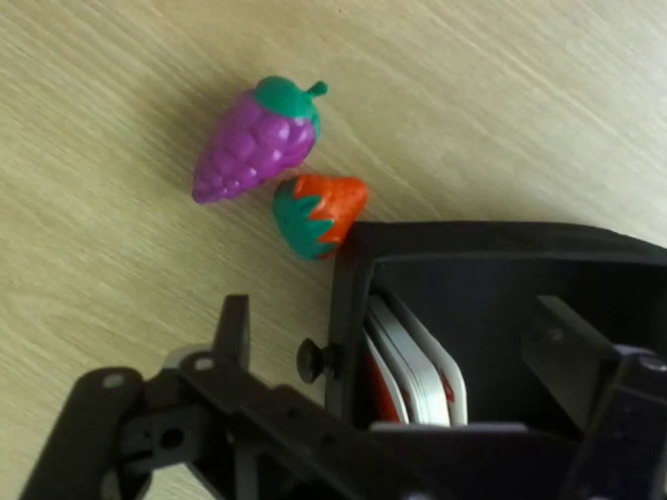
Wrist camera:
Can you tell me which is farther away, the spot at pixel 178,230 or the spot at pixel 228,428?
the spot at pixel 178,230
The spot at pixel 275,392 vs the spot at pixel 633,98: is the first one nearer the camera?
yes
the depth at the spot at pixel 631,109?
0.292 meters
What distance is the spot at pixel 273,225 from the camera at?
0.284 meters
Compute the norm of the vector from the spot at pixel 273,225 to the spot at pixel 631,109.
0.206 meters
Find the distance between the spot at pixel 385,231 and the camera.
0.264 meters
